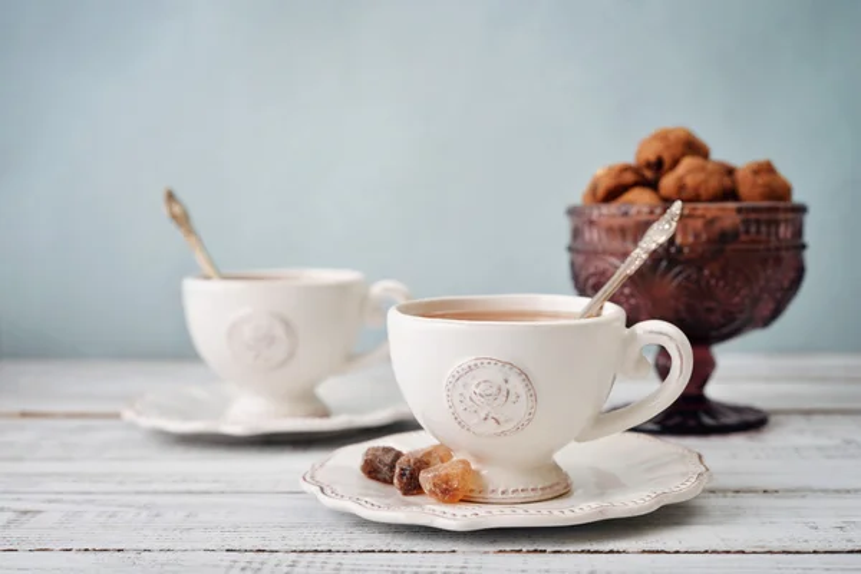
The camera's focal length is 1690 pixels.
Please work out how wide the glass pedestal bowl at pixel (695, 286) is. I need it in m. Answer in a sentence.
In reality, the glass pedestal bowl at pixel (695, 286) is 0.12 m wide.
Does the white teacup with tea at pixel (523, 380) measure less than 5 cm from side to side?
No.
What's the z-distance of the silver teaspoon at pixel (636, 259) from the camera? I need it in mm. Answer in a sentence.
The camera sees the silver teaspoon at pixel (636, 259) at a depth of 685 mm.
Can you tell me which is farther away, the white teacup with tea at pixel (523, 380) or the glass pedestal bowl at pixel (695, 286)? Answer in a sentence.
As for the white teacup with tea at pixel (523, 380) and the glass pedestal bowl at pixel (695, 286), the farther away is the glass pedestal bowl.
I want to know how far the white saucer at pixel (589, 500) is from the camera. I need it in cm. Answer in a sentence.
In this image, the depth of the white saucer at pixel (589, 500) is roughly 66 cm.
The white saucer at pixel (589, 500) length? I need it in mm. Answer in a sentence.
The object referred to as the white saucer at pixel (589, 500) is roughly 159 mm long.
